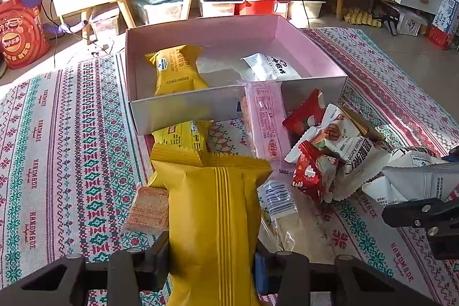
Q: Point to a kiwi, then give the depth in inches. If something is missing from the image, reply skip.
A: skip
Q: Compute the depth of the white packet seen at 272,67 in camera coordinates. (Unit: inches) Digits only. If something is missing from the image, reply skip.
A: 13.3
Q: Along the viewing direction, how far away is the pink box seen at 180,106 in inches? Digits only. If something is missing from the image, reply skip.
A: 10.8
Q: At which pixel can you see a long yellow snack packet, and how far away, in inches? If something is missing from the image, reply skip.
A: 214,226, 5.0 inches
